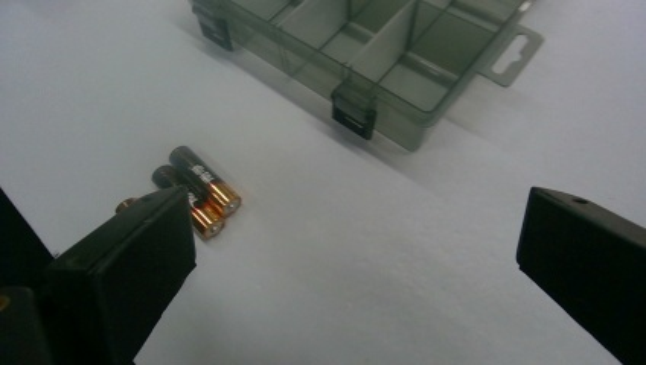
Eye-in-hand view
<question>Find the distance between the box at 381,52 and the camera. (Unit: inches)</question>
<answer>Roughly 7.4 inches.</answer>
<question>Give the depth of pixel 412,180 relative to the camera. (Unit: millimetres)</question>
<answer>Roughly 186 millimetres.</answer>
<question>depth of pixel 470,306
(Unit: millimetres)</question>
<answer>Roughly 158 millimetres.</answer>
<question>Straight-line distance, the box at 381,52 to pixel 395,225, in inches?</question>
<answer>Roughly 3.9 inches.</answer>
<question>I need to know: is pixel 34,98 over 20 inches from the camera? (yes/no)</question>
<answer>No.</answer>
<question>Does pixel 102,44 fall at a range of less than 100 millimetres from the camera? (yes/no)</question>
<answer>No.</answer>
